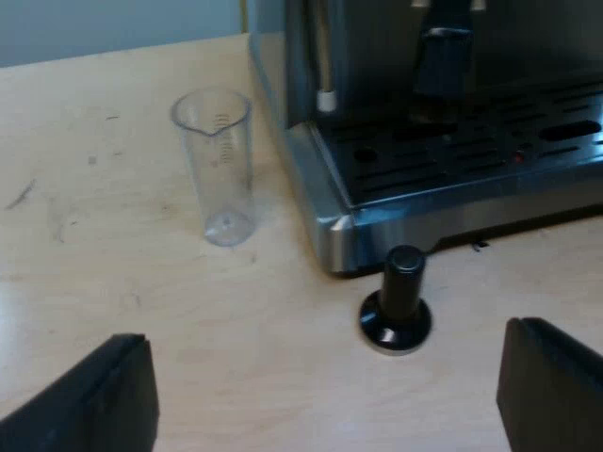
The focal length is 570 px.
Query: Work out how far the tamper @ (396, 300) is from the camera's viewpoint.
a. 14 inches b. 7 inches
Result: a
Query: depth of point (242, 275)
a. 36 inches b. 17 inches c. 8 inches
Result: b
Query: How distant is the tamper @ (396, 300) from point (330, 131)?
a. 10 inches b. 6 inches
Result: b
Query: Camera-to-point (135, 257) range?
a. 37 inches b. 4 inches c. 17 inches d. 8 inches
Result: c
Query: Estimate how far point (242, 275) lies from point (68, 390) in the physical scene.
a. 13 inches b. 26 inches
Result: a
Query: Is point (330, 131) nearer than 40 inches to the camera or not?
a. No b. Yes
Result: b
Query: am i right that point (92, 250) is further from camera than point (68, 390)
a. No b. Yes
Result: b
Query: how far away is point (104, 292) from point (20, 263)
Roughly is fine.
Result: 3 inches.
